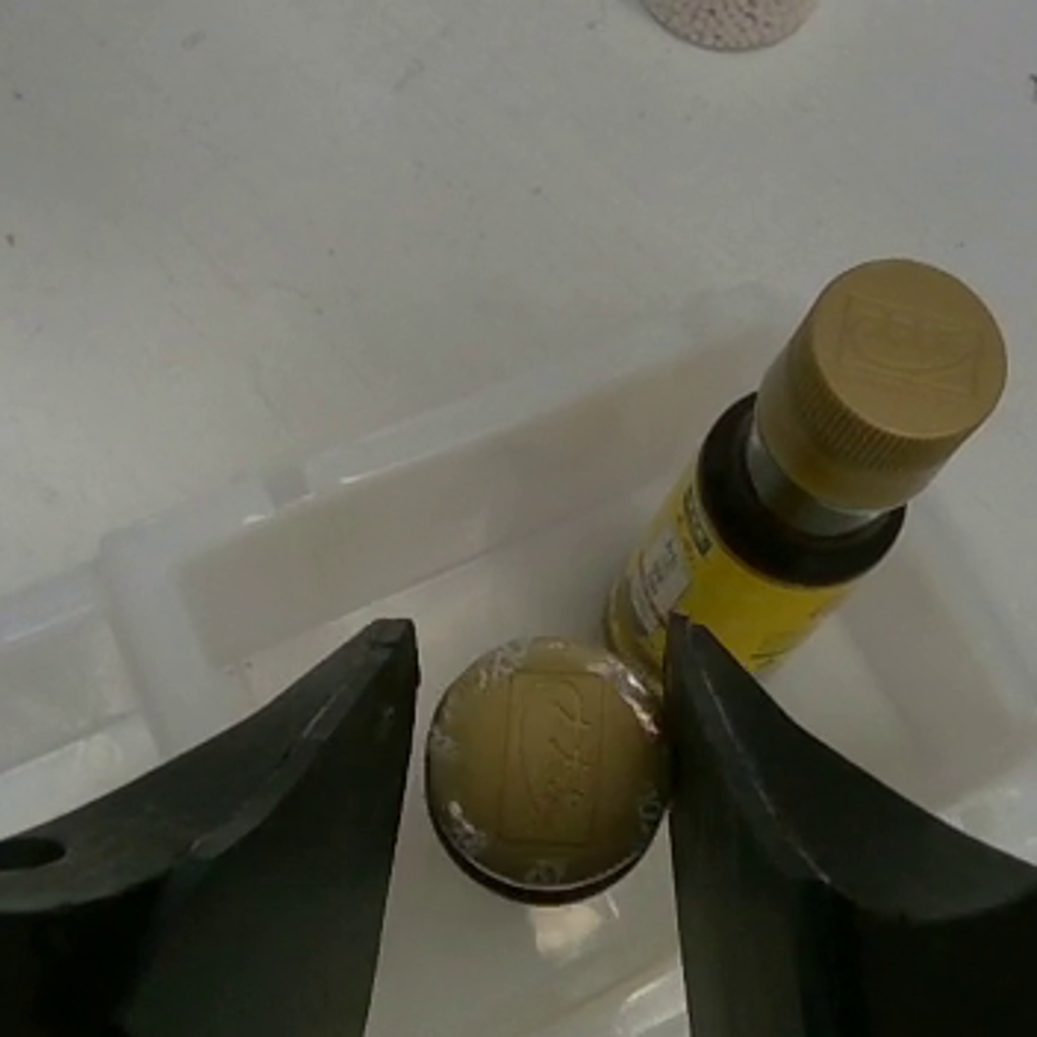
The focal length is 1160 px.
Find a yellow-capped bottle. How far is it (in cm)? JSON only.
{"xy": [791, 499], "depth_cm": 18.0}
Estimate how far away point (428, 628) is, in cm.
28.8
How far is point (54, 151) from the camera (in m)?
0.326
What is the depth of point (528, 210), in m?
0.333
